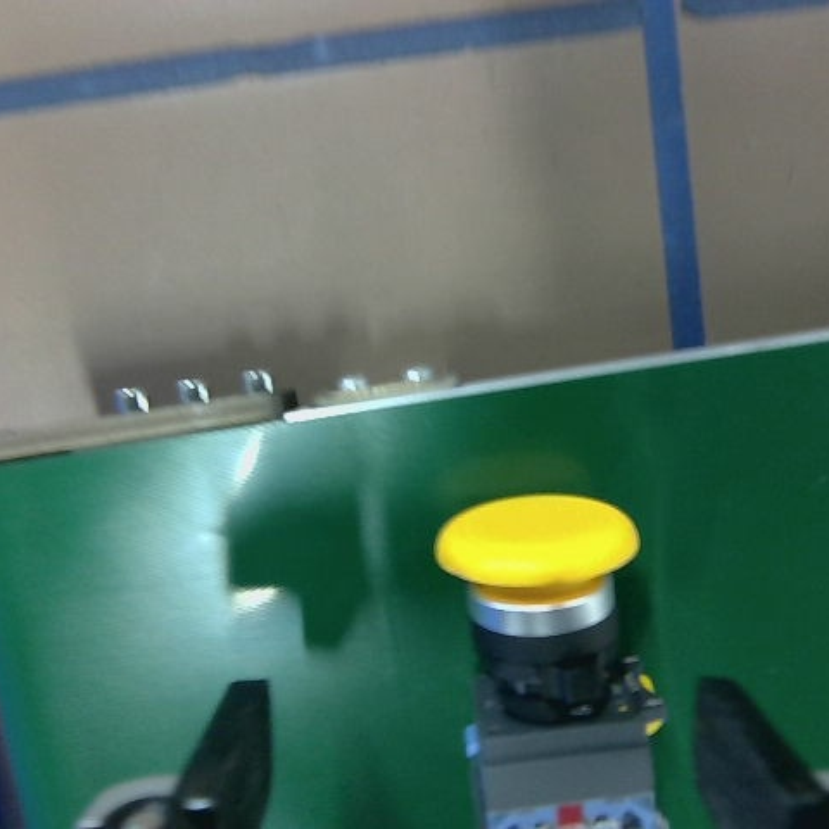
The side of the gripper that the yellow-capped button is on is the right.
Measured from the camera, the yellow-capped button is 0.164 metres away.
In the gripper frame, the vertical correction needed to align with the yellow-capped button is 0.031 metres up.
